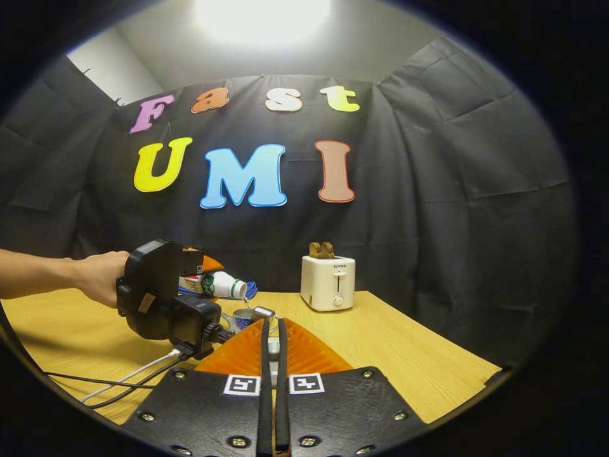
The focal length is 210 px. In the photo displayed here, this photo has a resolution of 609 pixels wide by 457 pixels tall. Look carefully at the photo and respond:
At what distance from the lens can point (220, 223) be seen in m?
0.754

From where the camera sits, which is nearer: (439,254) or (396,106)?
(439,254)

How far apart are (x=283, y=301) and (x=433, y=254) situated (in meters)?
0.585

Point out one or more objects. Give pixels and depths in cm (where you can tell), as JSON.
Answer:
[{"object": "teapot lid", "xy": [273, 347]}, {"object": "cream toaster", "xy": [328, 282], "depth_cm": 52.4}, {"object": "bottle", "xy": [216, 285]}, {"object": "wooden table", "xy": [399, 362], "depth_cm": 23.0}]

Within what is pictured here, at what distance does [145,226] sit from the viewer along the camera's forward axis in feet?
2.256

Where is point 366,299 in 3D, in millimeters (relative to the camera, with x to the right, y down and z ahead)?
(225, 272, 636)

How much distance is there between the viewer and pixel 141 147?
71.0 cm

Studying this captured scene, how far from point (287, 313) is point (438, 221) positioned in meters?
0.648

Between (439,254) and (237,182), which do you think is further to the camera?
(237,182)

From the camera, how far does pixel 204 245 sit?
74.6cm

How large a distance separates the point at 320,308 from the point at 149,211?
0.823 meters

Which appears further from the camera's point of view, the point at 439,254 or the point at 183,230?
the point at 183,230

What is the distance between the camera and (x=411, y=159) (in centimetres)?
75.8

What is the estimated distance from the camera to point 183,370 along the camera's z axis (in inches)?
2.05

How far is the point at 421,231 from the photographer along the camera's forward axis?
28.09 inches

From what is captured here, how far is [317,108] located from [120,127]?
1204mm

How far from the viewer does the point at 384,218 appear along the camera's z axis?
80.4 centimetres

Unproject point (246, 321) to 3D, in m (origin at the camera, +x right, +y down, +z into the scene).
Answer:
(-0.098, 0.191, 0.318)
